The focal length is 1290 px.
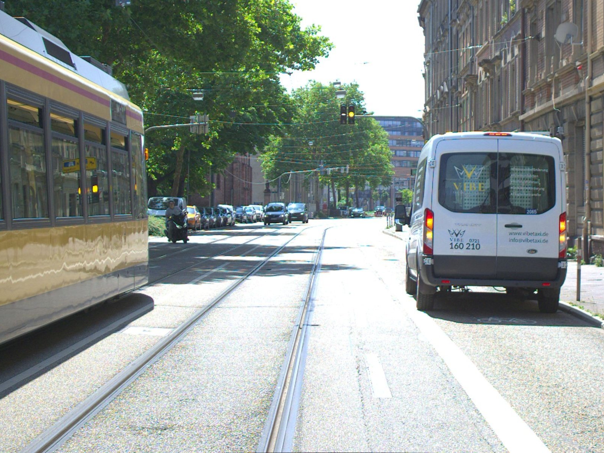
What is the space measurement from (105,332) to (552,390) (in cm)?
619

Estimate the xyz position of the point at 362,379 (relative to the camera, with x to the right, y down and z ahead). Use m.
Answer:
(0.54, 1.34, 11.34)

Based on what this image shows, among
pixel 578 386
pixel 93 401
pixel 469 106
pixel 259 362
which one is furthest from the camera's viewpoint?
pixel 469 106

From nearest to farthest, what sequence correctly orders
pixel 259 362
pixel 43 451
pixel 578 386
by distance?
1. pixel 43 451
2. pixel 578 386
3. pixel 259 362

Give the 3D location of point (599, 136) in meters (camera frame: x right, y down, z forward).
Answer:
(7.19, -2.15, 31.17)

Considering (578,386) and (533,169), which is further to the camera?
(533,169)

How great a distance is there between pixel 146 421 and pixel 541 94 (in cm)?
3320

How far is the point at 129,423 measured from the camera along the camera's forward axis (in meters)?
9.12

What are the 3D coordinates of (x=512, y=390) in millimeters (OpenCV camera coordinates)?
(1762, 1364, 10805)

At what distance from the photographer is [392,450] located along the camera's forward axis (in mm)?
8065

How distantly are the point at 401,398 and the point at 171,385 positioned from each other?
208cm

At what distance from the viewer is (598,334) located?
15744 millimetres

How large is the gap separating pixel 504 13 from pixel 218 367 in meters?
41.2

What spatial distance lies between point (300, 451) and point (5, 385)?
3.72 m

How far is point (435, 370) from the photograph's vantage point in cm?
1198

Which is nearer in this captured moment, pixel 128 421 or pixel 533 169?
pixel 128 421

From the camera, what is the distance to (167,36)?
141ft

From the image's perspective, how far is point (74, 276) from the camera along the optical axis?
13641 mm

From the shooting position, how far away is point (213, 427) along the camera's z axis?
8.94 metres

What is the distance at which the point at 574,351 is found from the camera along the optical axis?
13699 millimetres

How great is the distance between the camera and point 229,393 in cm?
1053

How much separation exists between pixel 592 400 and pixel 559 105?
87.9ft
